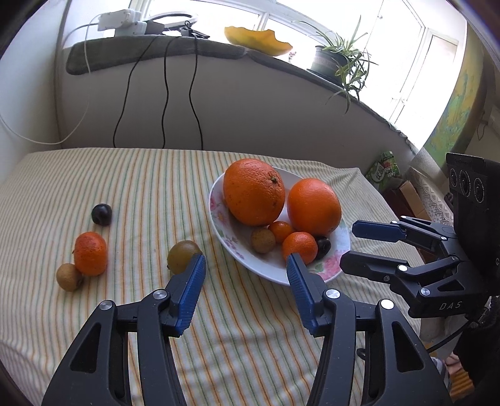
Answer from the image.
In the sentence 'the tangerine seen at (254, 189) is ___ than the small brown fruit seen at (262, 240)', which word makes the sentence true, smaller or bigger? bigger
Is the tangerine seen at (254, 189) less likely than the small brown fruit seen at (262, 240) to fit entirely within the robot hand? yes
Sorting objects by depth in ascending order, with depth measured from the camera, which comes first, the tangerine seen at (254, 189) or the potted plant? the tangerine
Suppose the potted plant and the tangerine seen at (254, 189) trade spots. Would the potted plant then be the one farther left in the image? yes
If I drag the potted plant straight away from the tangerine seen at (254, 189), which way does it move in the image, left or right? right
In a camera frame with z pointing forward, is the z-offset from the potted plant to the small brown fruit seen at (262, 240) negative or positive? negative
